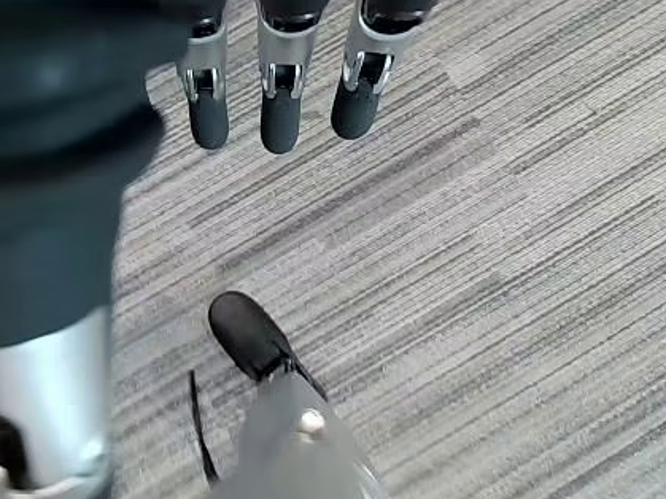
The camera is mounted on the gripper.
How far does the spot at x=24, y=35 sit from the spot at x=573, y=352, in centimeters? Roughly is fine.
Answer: 71 cm
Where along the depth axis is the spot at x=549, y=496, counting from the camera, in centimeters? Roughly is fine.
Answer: 64 cm
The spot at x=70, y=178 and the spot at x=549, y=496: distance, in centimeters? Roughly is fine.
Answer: 71 cm
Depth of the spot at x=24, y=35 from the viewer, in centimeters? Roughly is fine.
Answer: 5 cm
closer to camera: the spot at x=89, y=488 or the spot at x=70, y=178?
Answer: The spot at x=70, y=178
